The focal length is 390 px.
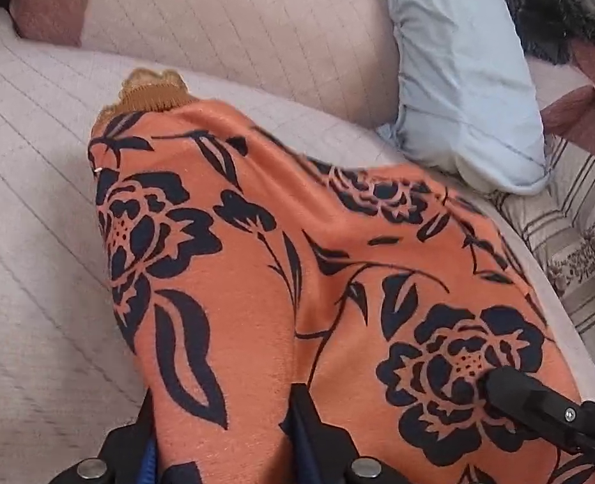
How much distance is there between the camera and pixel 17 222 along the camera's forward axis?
0.169m

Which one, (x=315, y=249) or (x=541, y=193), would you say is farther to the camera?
(x=541, y=193)

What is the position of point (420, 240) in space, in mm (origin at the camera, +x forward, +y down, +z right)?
(205, -2, 66)

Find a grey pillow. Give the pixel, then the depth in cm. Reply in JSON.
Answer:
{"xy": [449, 46], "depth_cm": 41.6}

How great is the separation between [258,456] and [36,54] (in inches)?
15.82

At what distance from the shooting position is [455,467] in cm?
13.0

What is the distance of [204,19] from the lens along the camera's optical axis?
0.393m

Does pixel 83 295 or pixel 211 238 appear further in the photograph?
pixel 83 295

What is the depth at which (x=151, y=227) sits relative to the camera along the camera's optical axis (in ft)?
0.396

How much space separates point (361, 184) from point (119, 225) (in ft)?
0.434

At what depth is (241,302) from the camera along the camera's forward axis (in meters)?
0.113

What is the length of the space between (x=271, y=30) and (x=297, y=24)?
0.034 metres

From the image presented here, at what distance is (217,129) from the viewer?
0.550 feet

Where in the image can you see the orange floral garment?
(289,270)

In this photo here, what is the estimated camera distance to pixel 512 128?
50.6 centimetres

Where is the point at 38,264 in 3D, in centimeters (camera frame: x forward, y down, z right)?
(16.1, 0.8, -12.6)

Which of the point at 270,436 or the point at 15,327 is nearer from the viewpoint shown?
the point at 270,436

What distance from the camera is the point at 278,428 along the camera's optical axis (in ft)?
0.316

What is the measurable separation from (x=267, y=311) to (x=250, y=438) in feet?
0.128
